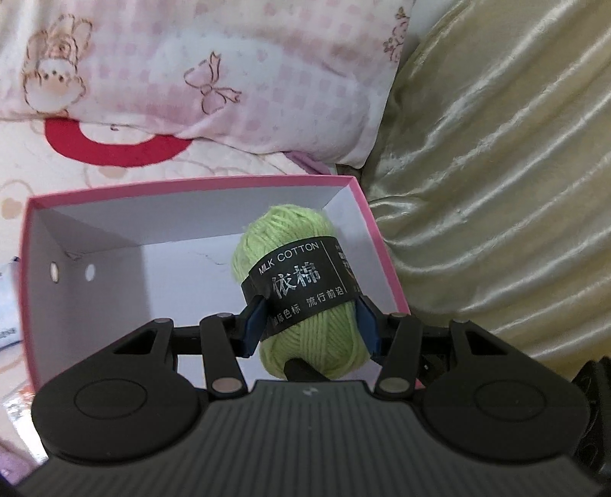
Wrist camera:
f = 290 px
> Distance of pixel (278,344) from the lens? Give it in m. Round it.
The depth is 0.13 metres.
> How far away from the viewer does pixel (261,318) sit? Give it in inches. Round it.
Around 5 inches.
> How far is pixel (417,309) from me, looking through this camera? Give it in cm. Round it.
60 centimetres, roughly.
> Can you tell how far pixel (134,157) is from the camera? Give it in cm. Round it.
The camera is 28 centimetres from pixel (134,157).
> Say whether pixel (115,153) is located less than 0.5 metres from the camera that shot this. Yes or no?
yes
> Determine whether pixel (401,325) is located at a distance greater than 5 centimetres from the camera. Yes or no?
yes
